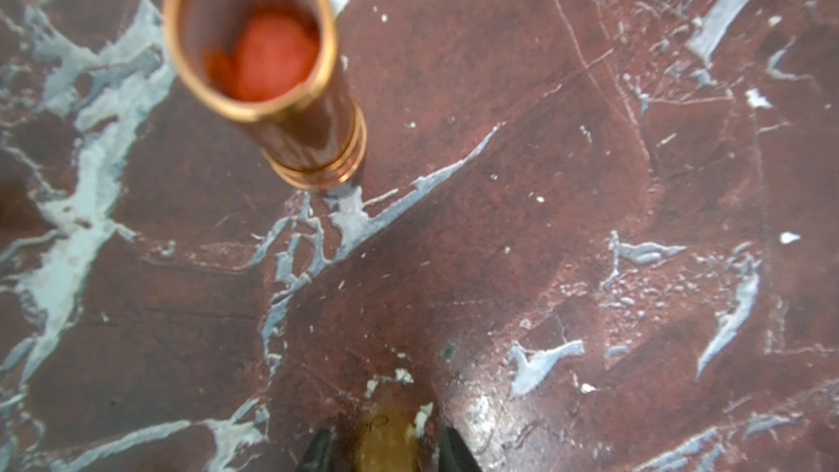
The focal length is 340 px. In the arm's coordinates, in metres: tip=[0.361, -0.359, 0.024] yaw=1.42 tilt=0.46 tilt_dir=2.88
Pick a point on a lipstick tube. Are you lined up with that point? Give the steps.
Lipstick tube: pixel (207, 7)
Spot straight below the gripper: (386, 442)
Offset right in the image ~ -0.021 m
Offset up in the image ~ 0.074 m
Image right, in the arm's axes = (cos(yaw), sin(yaw)) = (cos(1.42), sin(1.42)) = (0.150, 0.989)
Image up, in the arm's axes = (-sin(yaw), cos(yaw)) = (-0.989, 0.150)
Move = offset right * image right + offset up * image up = -0.021 * (0.150, 0.989) + 0.074 * (-0.989, 0.150) = (-0.076, -0.010) m
New position = tip + move = (0.361, -0.359) + (-0.076, -0.010) = (0.285, -0.369) m
Distance to move = sqrt((-0.076)**2 + (-0.010)**2) = 0.077 m
Lined up (within 0.02 m)? 0.077 >= 0.02, so no
